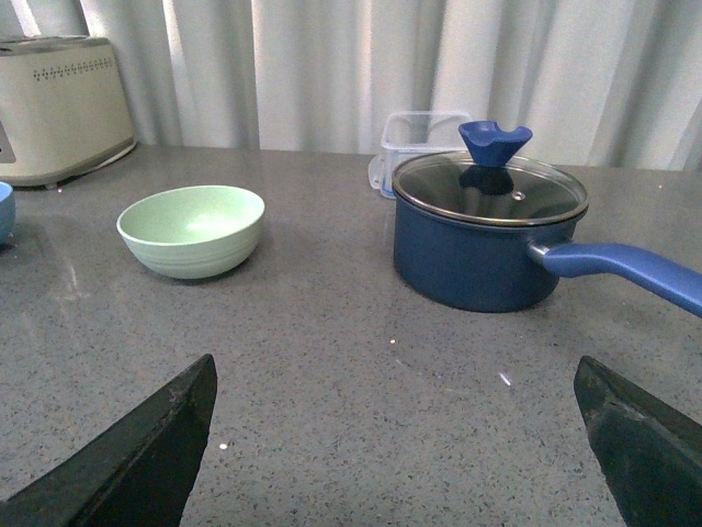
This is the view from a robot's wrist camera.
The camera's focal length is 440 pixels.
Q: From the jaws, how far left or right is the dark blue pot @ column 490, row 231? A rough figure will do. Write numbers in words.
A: right by ten centimetres
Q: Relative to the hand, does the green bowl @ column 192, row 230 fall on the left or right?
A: left
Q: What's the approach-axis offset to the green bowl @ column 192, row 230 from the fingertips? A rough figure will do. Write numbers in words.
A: thirty-six centimetres
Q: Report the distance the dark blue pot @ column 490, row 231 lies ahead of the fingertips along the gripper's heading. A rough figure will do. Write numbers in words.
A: twenty-three centimetres
